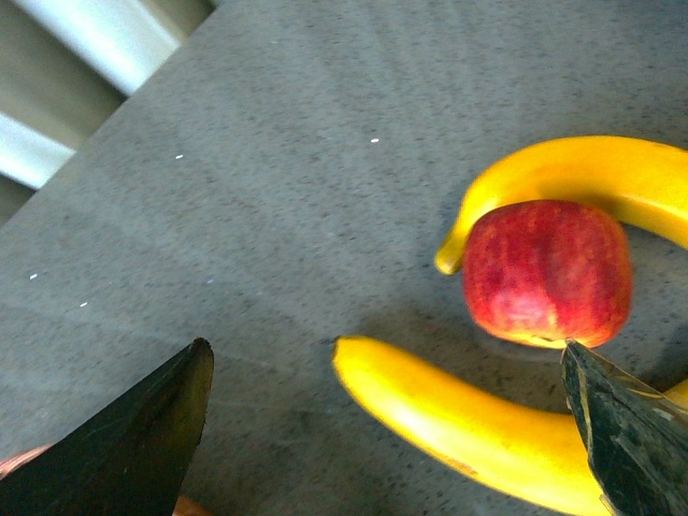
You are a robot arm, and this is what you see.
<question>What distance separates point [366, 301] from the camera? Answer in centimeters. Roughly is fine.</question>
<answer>26 cm</answer>
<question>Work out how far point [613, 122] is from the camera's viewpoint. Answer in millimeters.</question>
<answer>250 mm</answer>
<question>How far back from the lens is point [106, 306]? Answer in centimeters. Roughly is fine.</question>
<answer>33 cm</answer>
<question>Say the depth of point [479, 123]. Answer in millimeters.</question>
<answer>278 mm</answer>
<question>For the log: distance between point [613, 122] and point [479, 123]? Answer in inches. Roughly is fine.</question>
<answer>3 in</answer>
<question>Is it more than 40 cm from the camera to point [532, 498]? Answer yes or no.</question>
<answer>No</answer>
